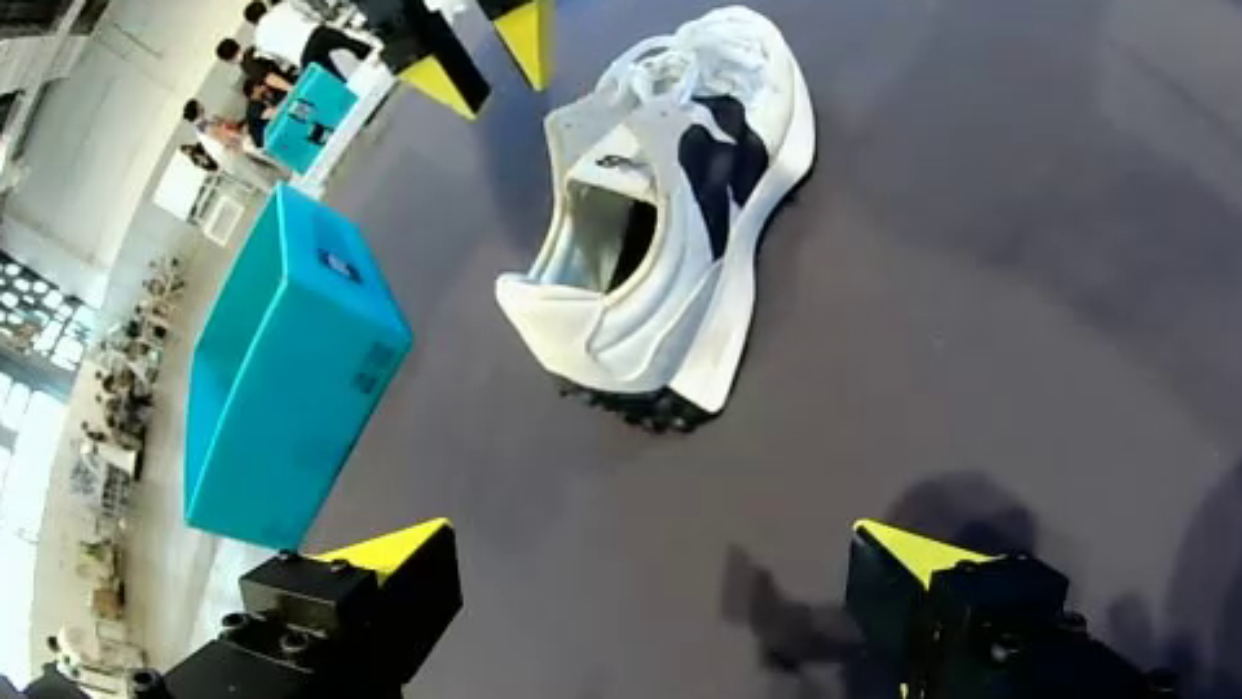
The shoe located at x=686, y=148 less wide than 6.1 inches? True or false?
true
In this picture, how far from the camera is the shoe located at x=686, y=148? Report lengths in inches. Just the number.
10.2
